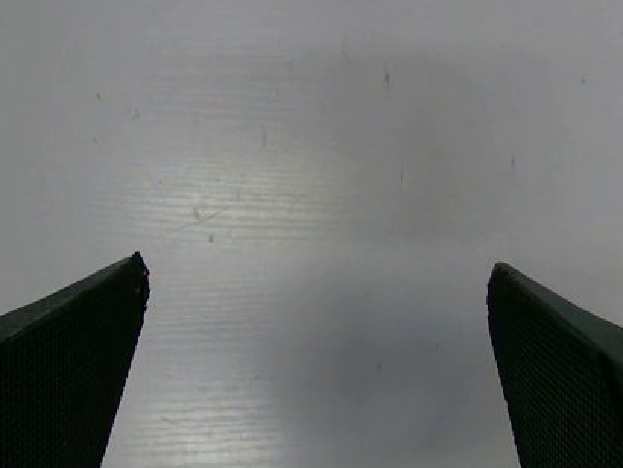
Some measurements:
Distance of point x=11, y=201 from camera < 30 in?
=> Yes.
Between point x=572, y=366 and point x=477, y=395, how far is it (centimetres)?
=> About 25.1 cm.
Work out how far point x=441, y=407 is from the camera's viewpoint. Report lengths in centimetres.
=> About 33.0 cm.
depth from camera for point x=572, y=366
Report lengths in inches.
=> About 3.7 in.
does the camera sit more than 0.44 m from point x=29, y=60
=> No.
